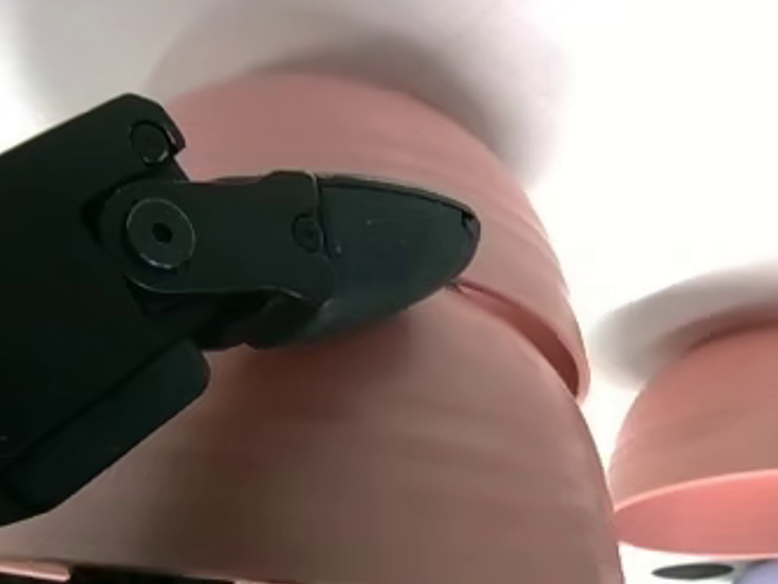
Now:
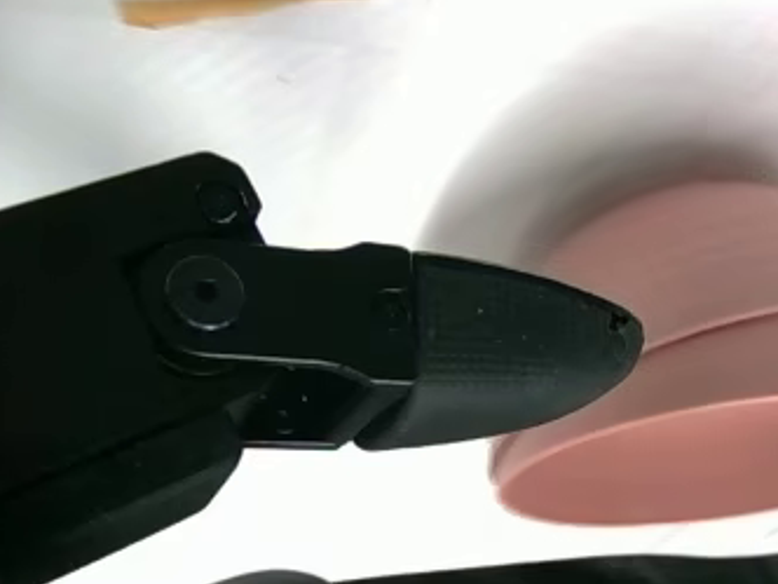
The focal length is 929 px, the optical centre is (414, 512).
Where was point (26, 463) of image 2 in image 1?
on the gripper
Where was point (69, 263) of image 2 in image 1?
on the gripper
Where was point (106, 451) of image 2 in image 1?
on the gripper
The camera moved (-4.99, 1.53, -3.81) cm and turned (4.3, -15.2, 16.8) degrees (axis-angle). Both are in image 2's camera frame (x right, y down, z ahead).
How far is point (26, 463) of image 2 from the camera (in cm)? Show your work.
Match in image 1: it moves with the camera, so can't triangulate
Estimated depth ≈ 7.7 cm
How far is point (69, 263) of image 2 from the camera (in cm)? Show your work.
Match in image 1: it moves with the camera, so can't triangulate
Estimated depth ≈ 8.1 cm
